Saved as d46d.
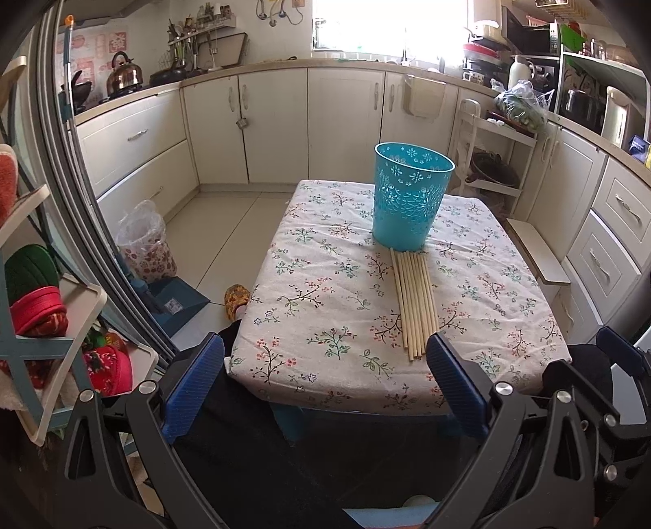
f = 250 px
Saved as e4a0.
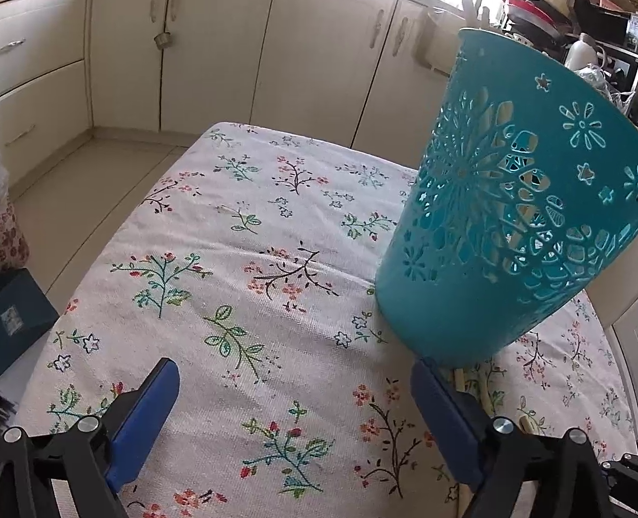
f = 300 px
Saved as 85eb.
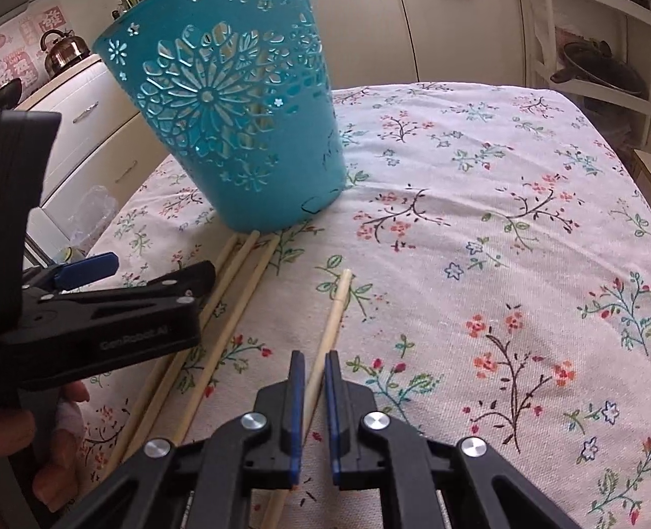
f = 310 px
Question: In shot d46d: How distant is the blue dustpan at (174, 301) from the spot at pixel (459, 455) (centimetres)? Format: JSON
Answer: {"result_cm": 108.3}

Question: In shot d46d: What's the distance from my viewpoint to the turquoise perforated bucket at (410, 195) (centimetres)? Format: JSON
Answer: {"result_cm": 33.7}

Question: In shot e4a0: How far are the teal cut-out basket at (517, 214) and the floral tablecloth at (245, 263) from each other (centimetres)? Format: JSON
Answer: {"result_cm": 14.3}

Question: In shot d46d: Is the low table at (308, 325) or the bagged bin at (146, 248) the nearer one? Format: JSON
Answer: {"result": "low table"}

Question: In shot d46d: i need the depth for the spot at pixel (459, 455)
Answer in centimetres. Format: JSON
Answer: {"result_cm": 45.0}

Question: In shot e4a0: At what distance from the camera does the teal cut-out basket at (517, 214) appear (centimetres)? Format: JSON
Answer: {"result_cm": 9.3}

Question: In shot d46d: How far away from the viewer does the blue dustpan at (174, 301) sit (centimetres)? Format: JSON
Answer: {"result_cm": 83.6}

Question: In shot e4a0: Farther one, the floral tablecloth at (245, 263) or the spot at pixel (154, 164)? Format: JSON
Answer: {"result": "spot at pixel (154, 164)"}

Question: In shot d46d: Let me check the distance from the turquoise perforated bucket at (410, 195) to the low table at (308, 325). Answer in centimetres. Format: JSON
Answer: {"result_cm": 22.7}

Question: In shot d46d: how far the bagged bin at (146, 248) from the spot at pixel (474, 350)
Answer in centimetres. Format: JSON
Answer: {"result_cm": 99.9}

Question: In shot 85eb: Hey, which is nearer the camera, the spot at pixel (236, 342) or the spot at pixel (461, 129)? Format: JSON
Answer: {"result": "spot at pixel (236, 342)"}

